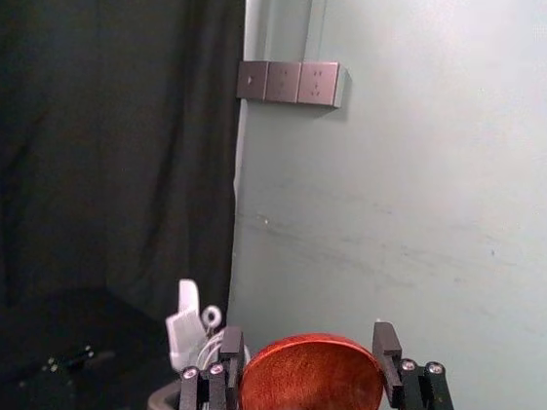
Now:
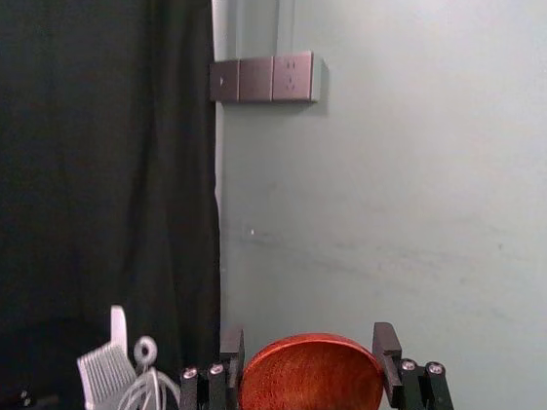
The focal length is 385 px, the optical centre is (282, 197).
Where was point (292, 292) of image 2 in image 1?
[299, 280]
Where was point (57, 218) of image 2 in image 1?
[90, 197]
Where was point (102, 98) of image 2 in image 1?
[140, 89]
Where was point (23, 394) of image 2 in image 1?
[87, 348]
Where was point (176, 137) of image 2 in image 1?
[203, 129]
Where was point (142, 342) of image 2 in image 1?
[209, 309]
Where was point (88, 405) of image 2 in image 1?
[173, 354]
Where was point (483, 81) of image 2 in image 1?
[491, 105]
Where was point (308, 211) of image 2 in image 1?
[321, 208]
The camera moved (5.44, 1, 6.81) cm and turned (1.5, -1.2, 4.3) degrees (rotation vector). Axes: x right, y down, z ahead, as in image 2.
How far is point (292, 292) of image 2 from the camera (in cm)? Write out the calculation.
In image 1: (299, 280)
Lens distortion: small
With the camera's turn undone = (299, 280) rotated by (-1.5, 1.2, -4.3) degrees = (314, 289)
Disparity in x = 314 - 292 = 22 px
Pixels from centre = 314 - 282 = 32 px
Depth = (focal length * move right - pixels from centre * move ahead) / disparity = (385 * 5.44 - 32 * 6.81) / 22 = (2094.4 - 217.92) / 22 = 1876.48 / 22 = 85.3 cm
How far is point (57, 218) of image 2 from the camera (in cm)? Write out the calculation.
In image 1: (90, 197)
Lens distortion: small
With the camera's turn undone = (90, 197) rotated by (-1.5, 1.2, -4.3) degrees = (101, 221)
Disparity in x = 101 - 57 = 44 px
Pixels from centre = 101 - 282 = -181 px
Depth = (focal length * move right - pixels from centre * move ahead) / disparity = (385 * 5.44 - (-181) * 6.81) / 44 = (2094.4 - (-1232.61)) / 44 = 3327.01 / 44 = 75.6 cm
